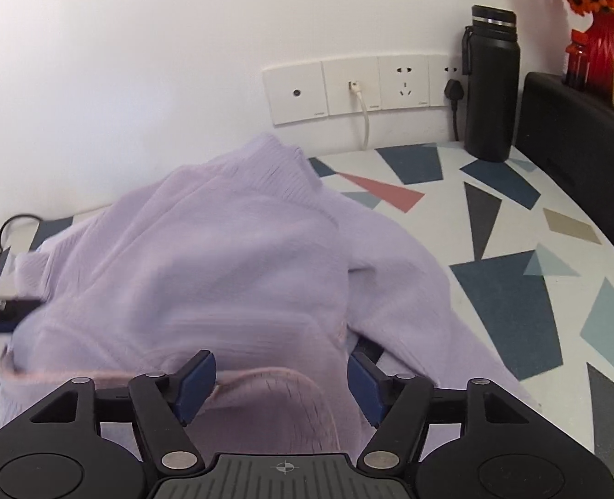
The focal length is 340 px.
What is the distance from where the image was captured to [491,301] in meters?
0.31

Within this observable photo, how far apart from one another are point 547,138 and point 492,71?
160 mm

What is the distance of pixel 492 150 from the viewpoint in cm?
50.1

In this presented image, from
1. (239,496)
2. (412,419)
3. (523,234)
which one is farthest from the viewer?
(523,234)

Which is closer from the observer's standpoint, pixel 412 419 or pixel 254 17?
pixel 412 419

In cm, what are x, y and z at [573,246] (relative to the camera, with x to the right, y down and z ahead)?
(35.1, -1.4, 34.9)

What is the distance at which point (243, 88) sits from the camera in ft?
1.60

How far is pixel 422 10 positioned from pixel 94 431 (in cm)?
61.4

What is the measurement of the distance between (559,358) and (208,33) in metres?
0.60

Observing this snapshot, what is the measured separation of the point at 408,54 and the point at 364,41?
77 mm

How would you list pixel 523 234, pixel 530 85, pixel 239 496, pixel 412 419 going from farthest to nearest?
pixel 530 85 → pixel 523 234 → pixel 412 419 → pixel 239 496

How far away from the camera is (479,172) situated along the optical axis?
487mm

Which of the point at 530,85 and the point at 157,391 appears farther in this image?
the point at 530,85

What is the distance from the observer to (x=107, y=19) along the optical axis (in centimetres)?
36.9

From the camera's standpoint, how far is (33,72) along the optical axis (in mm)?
379

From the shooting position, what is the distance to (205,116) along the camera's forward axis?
507 millimetres

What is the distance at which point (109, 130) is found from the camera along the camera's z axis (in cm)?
48.6

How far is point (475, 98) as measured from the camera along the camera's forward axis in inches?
18.39

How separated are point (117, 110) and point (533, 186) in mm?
678

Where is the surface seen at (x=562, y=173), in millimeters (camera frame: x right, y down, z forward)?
(432, -137, 448)

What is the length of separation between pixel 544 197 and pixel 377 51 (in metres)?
0.34

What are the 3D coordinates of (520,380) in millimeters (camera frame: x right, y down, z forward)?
(191, 109, 242)

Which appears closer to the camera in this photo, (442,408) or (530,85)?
(442,408)
